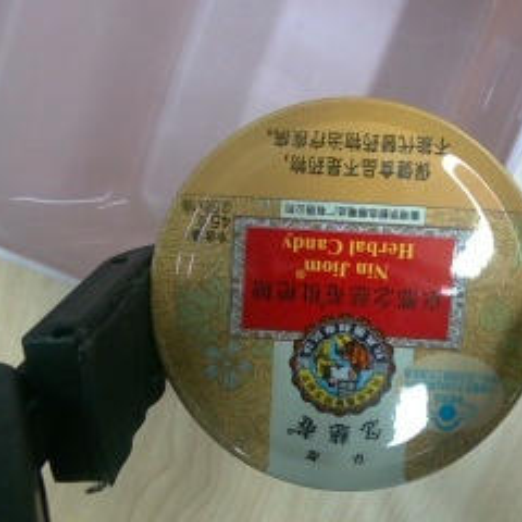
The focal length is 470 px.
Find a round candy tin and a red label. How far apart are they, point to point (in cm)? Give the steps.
Round candy tin: at (351, 270), depth ≈ 8.1 cm
Red label: at (320, 272), depth ≈ 8.1 cm
Gap in the image plane ≈ 0.5 cm
Depth gap = 8.1 - 8.1 = 0.0 cm
Straight-line distance = √(gap in the image plane² + depth gap²) = √(0.5² + 0.0²) = 0.5 cm
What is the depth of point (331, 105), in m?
0.079
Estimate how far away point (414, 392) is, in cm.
8.3
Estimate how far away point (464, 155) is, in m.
0.079
